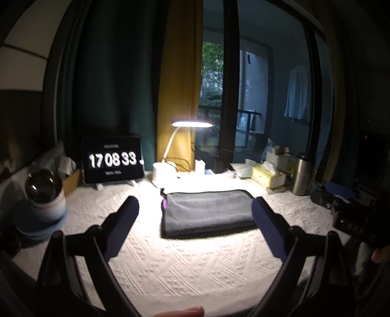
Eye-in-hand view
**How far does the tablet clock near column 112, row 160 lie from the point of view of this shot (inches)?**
Looks like 20.5 inches.

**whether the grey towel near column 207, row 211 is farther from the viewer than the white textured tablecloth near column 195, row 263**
yes

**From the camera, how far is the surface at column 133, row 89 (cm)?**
The depth is 51.1 centimetres.

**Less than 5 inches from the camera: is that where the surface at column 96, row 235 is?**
yes

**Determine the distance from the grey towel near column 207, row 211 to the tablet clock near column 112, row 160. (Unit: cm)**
Close to 39.9 centimetres.

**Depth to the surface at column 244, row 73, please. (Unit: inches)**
96.8 inches or so.

